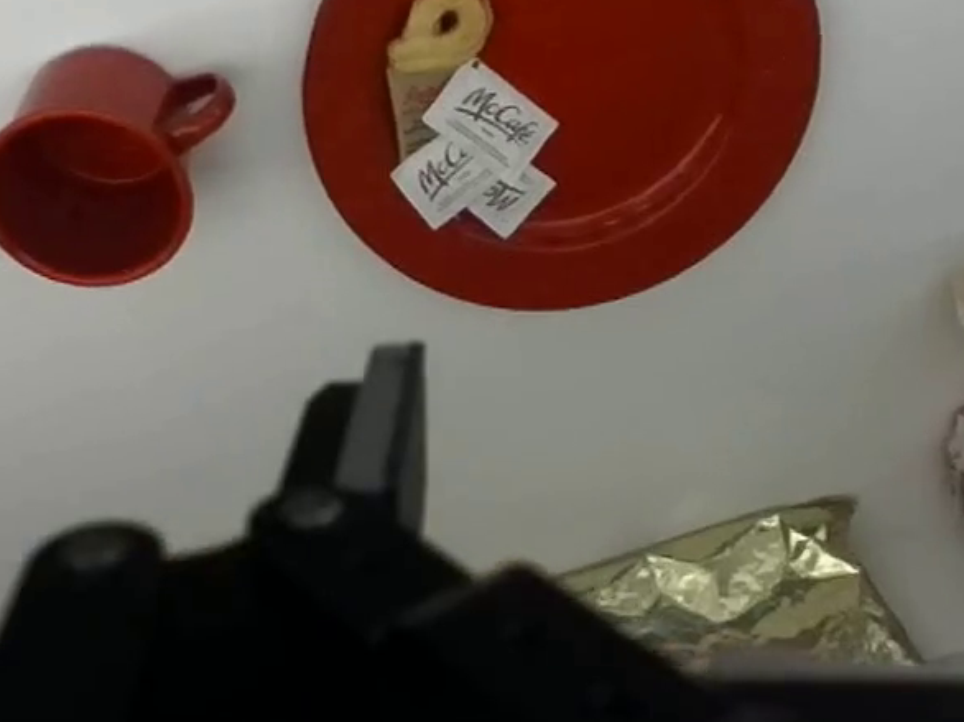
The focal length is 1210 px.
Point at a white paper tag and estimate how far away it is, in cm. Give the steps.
Pixel: (481, 112)
Edge pixels: (446, 87), (535, 154)
Size in the image = sqrt((535 - 446)^2 + (154 - 87)^2) = 111 px
Real size: about 5.6 cm
Distance = focal length * real size / size in the image = 1210 * 5.6 / 111 = 61.0 cm
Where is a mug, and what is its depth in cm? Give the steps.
Pixel: (79, 186)
Edge pixels: (54, 278), (136, 52)
Size in the image = sqrt((136 - 54)^2 + (278 - 52)^2) = 240 px
Real size: about 11.0 cm
Distance = focal length * real size / size in the image = 1210 * 11.0 / 240 = 55.5 cm
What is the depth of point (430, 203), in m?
0.607
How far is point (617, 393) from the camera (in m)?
0.722
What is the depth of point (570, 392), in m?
0.718
